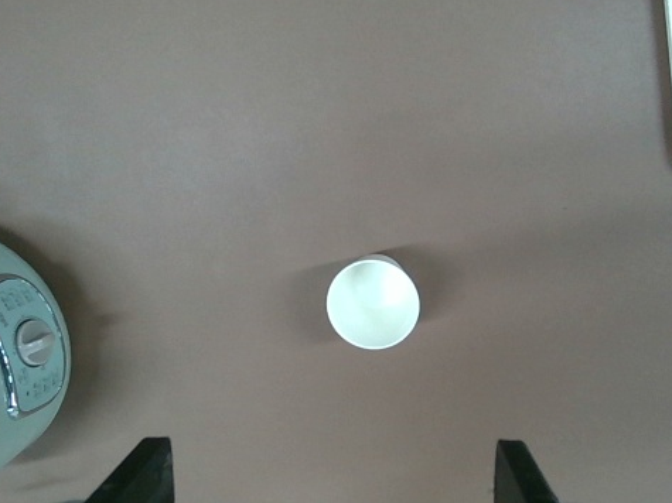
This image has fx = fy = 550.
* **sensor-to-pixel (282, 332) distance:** 550 millimetres.
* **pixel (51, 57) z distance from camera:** 517 millimetres.
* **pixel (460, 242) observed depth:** 524 millimetres.
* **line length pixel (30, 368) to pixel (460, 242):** 395 millimetres.
